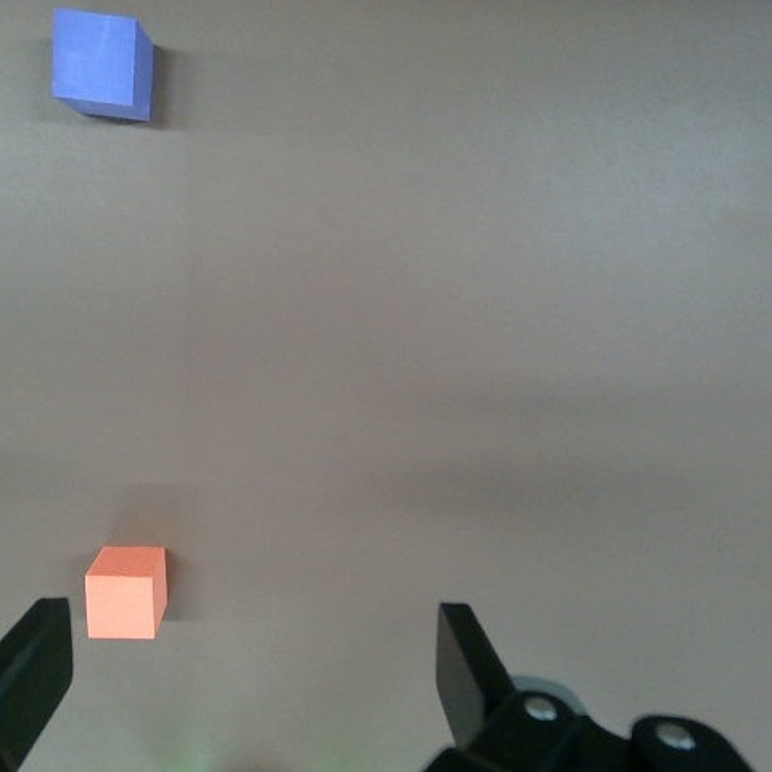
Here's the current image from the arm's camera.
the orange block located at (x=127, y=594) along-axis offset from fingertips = 37.4 cm
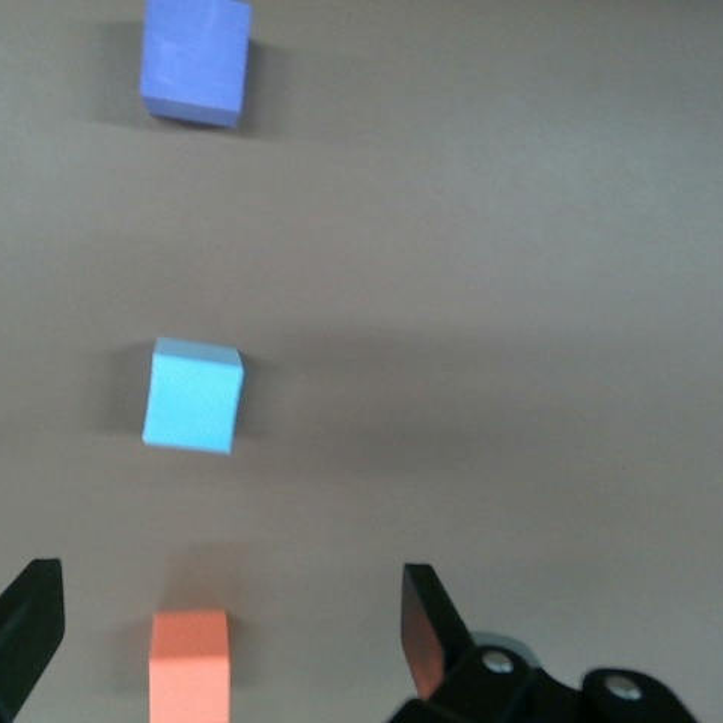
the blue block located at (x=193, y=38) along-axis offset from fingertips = 20.5 cm
